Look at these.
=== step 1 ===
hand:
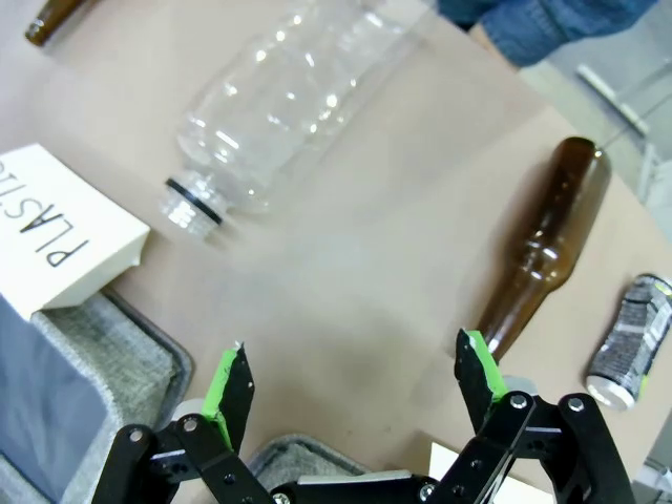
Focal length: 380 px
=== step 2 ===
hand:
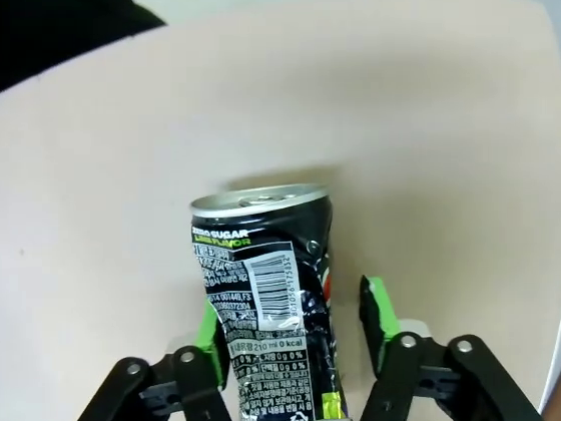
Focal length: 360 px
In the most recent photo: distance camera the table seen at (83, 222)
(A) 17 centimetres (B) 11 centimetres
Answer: A
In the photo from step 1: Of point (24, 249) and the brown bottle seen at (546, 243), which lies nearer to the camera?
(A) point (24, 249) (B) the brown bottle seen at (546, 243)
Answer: A
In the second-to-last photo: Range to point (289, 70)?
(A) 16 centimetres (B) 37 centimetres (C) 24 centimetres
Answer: C
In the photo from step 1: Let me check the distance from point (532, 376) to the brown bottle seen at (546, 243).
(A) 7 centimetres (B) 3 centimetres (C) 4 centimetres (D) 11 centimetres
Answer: D
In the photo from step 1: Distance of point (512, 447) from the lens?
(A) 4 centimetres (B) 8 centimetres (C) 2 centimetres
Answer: B
